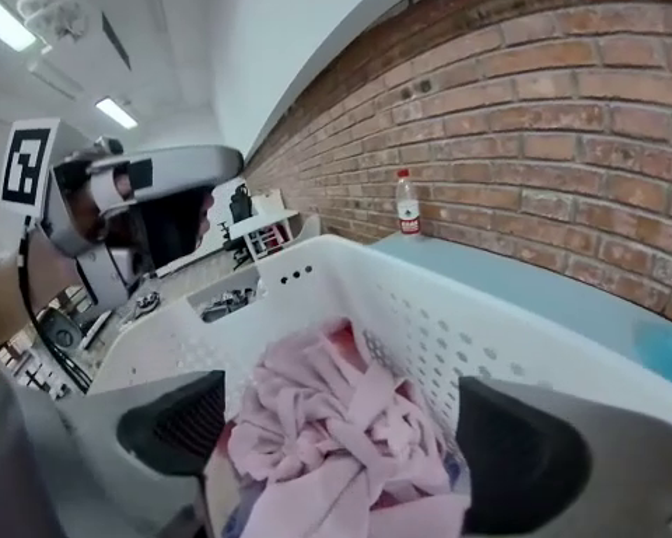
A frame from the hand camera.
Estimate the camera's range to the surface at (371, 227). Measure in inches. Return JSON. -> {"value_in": 37.3}
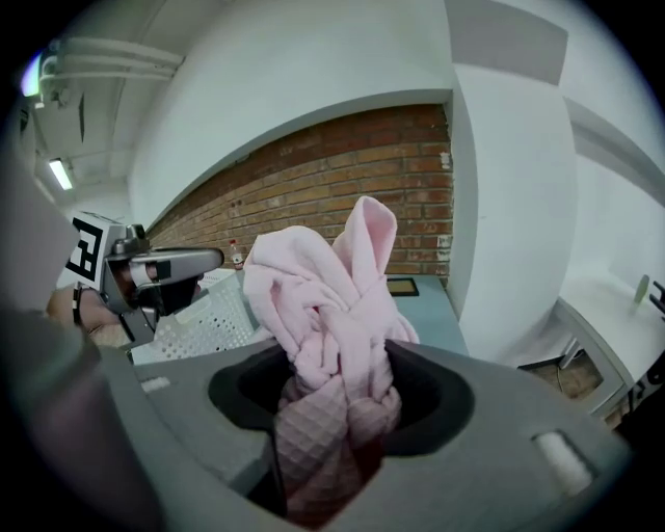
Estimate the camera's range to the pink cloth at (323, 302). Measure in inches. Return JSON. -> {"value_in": 3.6}
